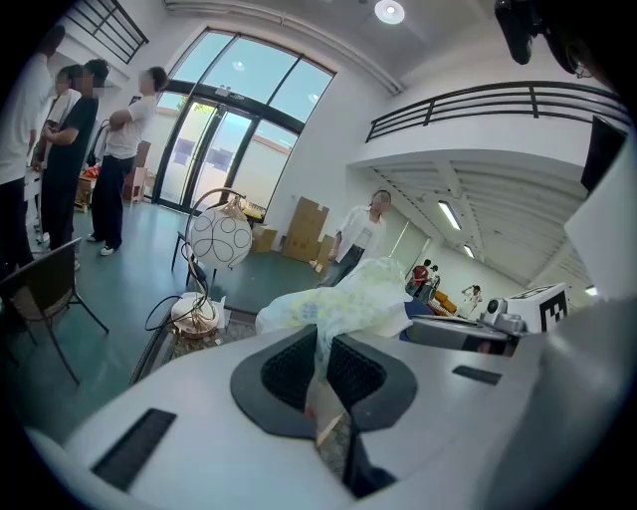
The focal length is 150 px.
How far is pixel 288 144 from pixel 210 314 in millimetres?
3294

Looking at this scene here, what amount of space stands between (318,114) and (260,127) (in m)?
1.186

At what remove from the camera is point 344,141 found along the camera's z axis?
2731 mm

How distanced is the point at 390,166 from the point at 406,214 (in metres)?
1.780

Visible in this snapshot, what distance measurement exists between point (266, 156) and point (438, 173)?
3.126 metres

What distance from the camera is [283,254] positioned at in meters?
2.990

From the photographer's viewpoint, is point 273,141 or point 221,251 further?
point 273,141

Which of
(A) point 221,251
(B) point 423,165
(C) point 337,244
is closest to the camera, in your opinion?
(A) point 221,251

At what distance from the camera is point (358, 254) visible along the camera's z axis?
1.458 meters

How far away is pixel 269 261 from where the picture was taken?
248.5 centimetres

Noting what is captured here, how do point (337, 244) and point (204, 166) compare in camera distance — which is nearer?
point (337, 244)

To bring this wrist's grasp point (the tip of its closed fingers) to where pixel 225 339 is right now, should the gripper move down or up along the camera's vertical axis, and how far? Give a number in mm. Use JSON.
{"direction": "down", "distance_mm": 208}

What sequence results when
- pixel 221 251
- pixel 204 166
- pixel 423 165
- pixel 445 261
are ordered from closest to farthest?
1. pixel 221 251
2. pixel 423 165
3. pixel 204 166
4. pixel 445 261

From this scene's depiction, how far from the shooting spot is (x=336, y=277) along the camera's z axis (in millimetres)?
1514

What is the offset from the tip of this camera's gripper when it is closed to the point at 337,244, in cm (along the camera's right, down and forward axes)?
(20.3, -13.0, 137.1)

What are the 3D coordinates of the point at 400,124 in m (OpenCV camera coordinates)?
(1.496, -2.291, 1.980)

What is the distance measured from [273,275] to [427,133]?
9.236ft

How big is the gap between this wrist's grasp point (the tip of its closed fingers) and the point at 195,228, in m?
0.284

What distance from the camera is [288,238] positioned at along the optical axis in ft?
9.551

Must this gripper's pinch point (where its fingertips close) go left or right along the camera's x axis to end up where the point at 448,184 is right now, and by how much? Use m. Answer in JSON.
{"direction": "right", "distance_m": 1.855}

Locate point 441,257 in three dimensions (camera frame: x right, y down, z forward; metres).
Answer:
(4.424, 0.187, 4.433)

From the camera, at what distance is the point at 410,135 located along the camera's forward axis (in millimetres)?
1558

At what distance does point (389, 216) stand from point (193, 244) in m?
4.470

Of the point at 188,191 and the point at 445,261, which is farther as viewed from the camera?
the point at 445,261

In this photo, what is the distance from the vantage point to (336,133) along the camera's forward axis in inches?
103.63

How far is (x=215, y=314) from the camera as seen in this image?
400 millimetres

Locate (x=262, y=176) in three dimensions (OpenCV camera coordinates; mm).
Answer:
(-1096, -1523, 2745)
